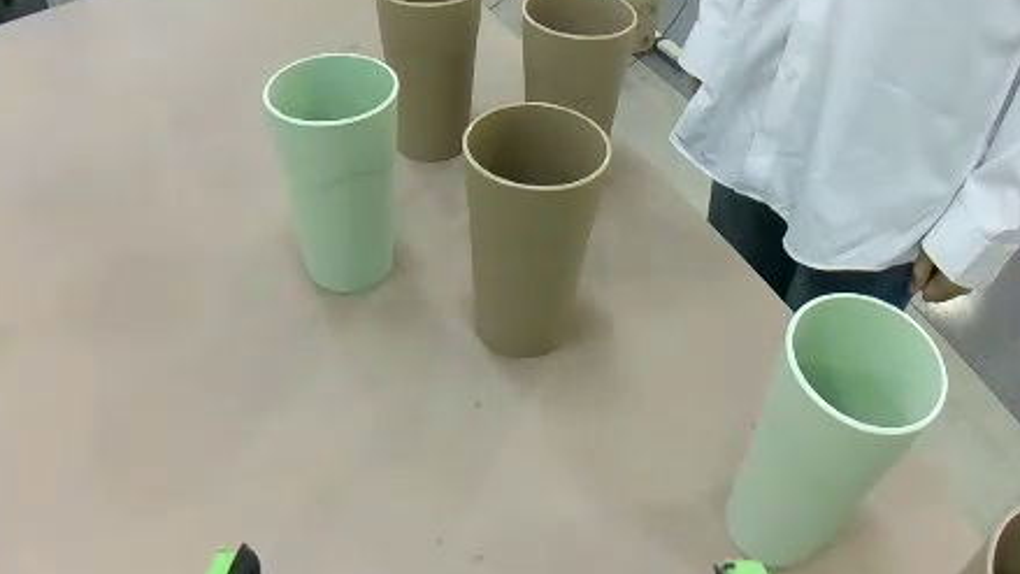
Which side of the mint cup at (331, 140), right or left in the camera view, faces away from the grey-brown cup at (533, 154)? left
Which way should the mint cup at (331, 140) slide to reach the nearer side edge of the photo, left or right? left
